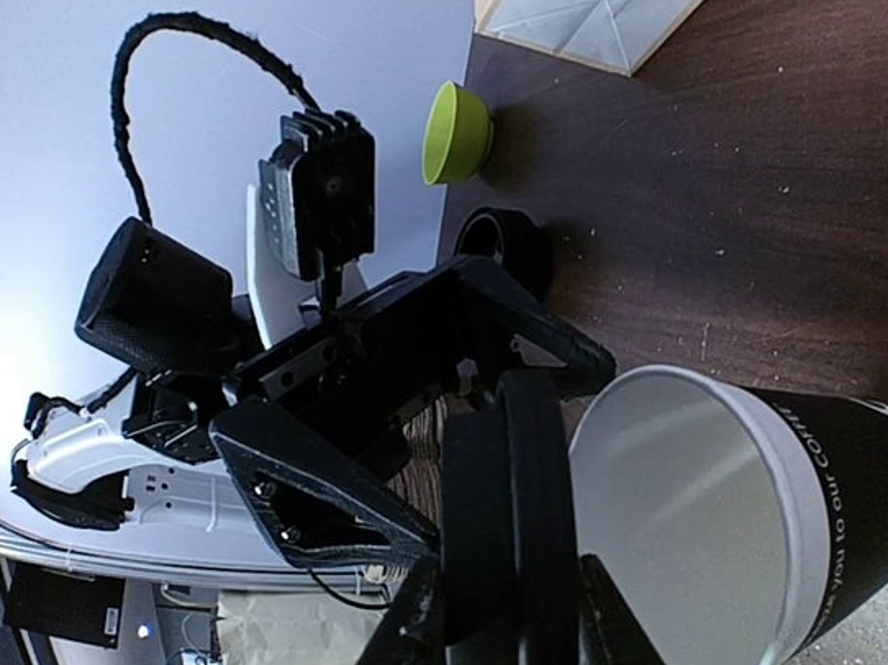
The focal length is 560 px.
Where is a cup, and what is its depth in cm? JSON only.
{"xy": [808, 524], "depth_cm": 8.8}
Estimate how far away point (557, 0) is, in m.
0.272
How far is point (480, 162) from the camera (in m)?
0.566
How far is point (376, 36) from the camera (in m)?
0.698
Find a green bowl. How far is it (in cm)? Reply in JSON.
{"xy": [457, 140], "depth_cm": 52.7}
